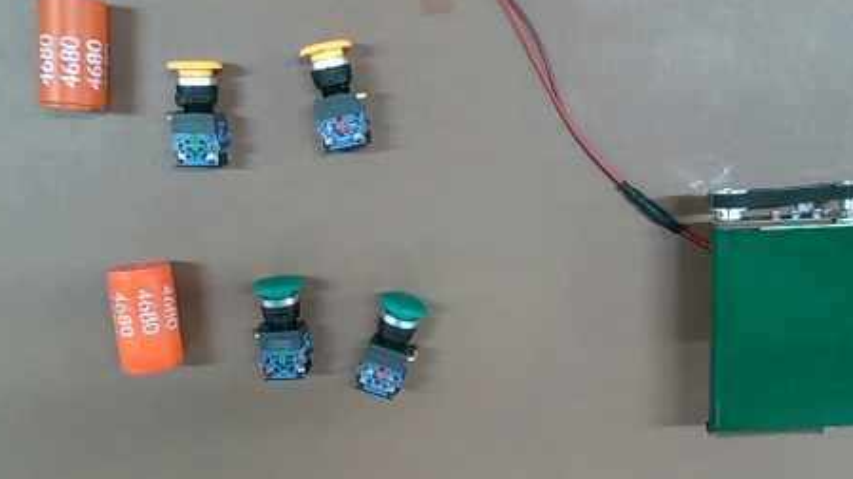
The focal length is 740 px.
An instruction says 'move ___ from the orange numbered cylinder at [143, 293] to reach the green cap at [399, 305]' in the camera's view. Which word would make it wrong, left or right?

Left

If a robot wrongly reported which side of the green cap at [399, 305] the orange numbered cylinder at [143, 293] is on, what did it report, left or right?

Right

